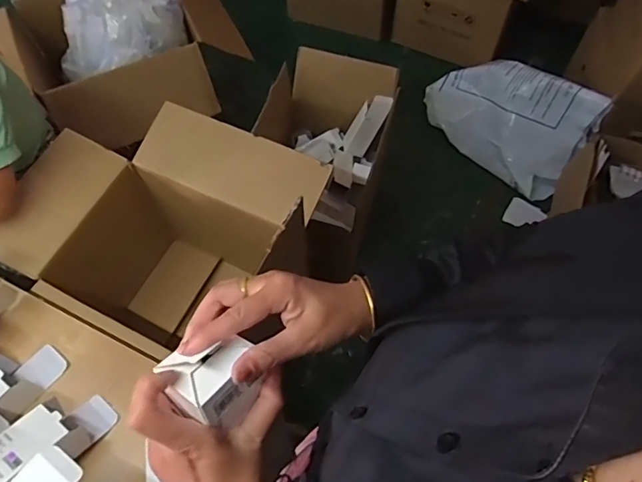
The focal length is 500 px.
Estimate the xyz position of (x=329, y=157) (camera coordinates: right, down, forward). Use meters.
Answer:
(0.028, -0.259, 1.556)

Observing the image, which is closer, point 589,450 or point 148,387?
point 589,450

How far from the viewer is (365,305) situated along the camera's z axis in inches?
17.28

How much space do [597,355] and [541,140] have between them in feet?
5.473

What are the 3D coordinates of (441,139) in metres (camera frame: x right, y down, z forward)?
(0.464, -0.390, 1.931)

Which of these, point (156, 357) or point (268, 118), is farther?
point (268, 118)

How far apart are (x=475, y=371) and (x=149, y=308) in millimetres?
1155

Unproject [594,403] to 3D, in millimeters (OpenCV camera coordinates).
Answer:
(102, 60, 187)

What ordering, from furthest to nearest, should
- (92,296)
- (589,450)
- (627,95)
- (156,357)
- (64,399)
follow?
1. (627,95)
2. (92,296)
3. (156,357)
4. (64,399)
5. (589,450)

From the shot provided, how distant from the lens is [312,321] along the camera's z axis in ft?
1.334

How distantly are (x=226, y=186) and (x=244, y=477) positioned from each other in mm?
758

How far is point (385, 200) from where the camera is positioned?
1753 millimetres

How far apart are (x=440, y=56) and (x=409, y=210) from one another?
2.533ft

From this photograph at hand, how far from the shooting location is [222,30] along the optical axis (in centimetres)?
165.9

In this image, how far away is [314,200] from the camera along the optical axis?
1074 millimetres

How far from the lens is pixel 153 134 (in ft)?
3.469

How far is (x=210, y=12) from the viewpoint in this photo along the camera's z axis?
1.693 metres

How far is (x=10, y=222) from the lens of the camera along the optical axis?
1.019 metres

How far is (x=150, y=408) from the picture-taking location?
360 mm

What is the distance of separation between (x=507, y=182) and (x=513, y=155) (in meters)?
0.105

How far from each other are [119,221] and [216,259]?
0.960 ft

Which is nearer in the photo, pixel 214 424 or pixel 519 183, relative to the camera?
pixel 214 424

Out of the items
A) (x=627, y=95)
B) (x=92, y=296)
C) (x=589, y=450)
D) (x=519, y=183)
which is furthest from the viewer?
(x=519, y=183)
